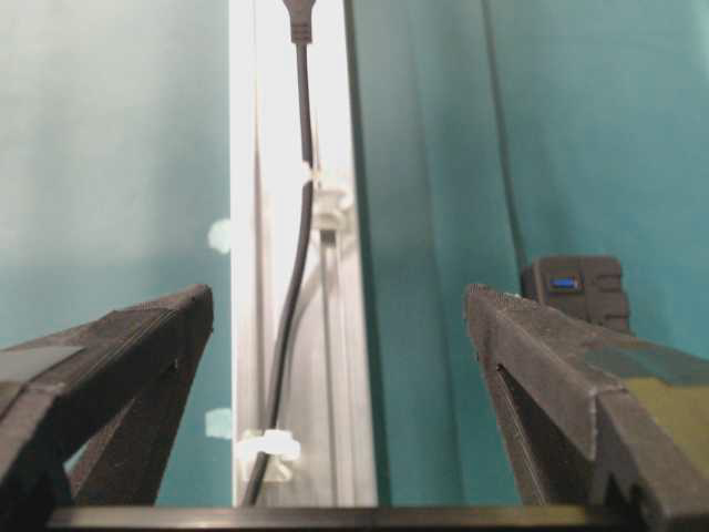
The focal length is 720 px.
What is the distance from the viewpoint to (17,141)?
366 mm

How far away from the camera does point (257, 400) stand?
1.041 feet

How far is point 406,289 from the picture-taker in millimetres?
360

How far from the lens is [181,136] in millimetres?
377

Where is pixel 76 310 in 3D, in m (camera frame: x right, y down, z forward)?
(-0.129, 0.016, 0.339)

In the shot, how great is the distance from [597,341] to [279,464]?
222mm

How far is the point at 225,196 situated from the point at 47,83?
11.4 cm

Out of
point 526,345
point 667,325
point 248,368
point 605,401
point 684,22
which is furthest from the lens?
point 684,22

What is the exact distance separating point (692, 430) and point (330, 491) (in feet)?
0.81

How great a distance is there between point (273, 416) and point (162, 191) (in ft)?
0.43

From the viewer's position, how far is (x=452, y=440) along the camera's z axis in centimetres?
33.6

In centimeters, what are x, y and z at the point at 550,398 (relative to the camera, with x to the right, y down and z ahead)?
(2.9, 1.7, 10.3)

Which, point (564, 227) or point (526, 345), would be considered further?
point (564, 227)

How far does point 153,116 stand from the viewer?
38.0 cm

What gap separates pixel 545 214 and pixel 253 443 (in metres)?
0.20

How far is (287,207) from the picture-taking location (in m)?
0.36

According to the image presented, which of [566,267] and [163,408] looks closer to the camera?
[163,408]

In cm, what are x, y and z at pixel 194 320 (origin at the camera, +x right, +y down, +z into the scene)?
(-3.0, 0.9, 13.9)

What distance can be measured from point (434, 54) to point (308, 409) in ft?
0.71

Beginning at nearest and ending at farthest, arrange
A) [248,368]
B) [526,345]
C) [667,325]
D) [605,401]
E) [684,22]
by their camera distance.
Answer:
1. [605,401]
2. [526,345]
3. [248,368]
4. [667,325]
5. [684,22]

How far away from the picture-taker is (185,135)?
0.38 m

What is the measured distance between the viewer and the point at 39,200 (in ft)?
1.17
